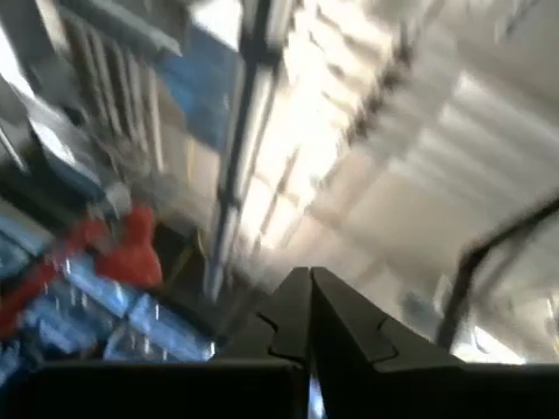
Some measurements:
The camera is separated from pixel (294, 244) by 322.8 centimetres.
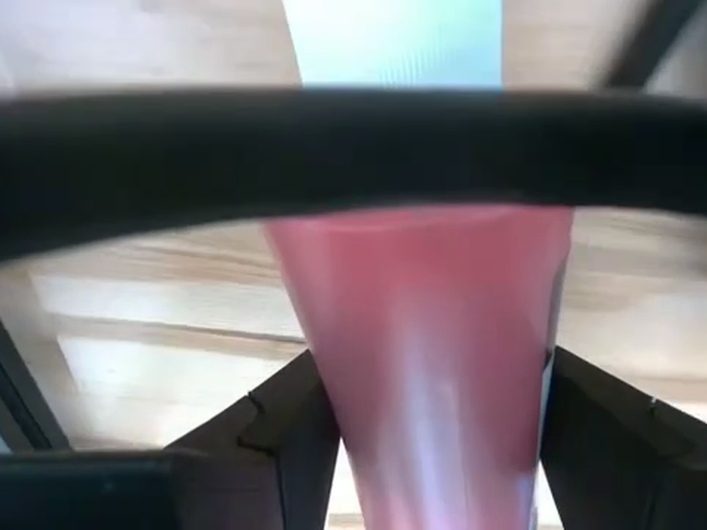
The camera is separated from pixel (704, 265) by 12.2 centimetres.
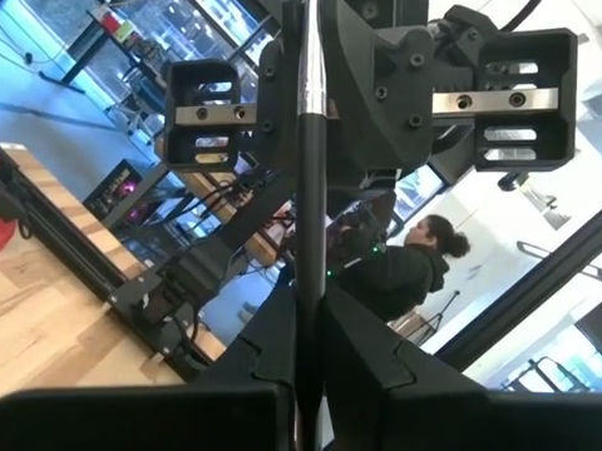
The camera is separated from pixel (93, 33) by 398.6 centimetres.
